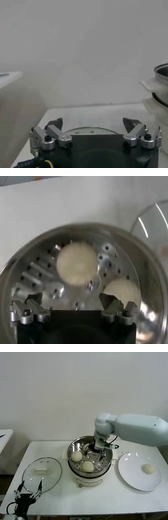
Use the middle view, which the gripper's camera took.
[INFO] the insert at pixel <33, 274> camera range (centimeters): 26.6
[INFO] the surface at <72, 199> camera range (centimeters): 42.0
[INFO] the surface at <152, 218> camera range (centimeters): 49.9
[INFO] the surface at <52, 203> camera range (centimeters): 40.5
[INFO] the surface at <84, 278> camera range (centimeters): 25.3
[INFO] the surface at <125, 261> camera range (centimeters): 31.8
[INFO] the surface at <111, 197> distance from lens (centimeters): 45.3
